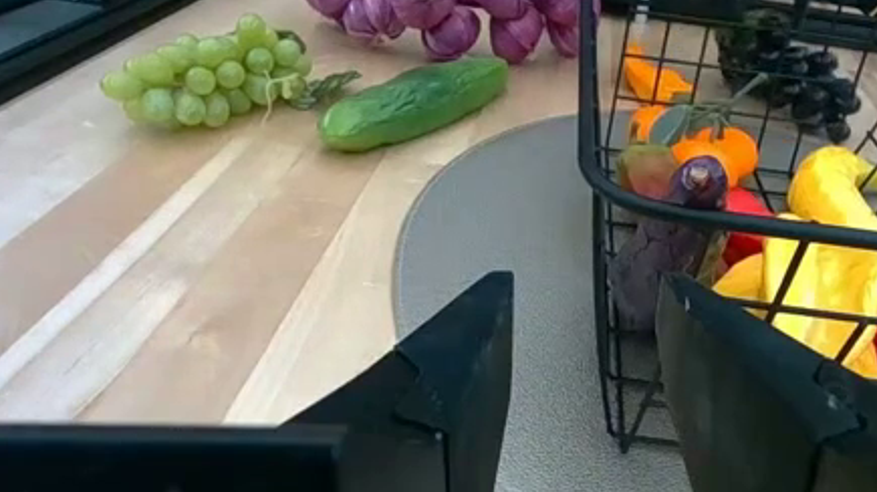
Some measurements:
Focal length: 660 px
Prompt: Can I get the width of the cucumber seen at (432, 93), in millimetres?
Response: Around 44 mm across.

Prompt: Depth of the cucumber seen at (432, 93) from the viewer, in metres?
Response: Estimated at 0.436 m.

